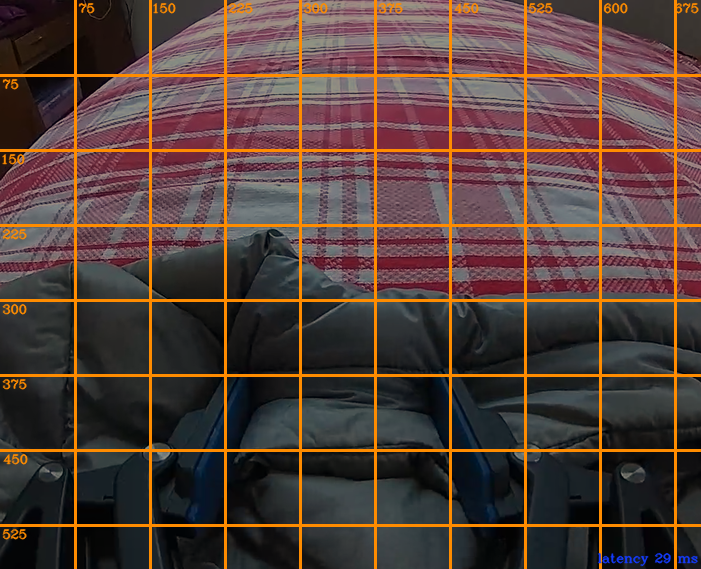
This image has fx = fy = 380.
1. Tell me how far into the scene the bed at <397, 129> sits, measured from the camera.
Roughly 22.7 centimetres from the viewpoint.
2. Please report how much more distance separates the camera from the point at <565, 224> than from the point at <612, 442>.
Around 8.4 centimetres, I think.
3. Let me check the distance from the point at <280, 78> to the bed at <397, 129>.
Looks like 14.1 centimetres.
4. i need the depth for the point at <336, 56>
Roughly 34.0 centimetres.
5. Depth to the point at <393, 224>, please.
Roughly 16.8 centimetres from the viewpoint.
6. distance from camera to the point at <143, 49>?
149.3 centimetres.
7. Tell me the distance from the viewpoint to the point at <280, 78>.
Roughly 29.7 centimetres.
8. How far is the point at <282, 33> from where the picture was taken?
Estimated at 42.9 centimetres.
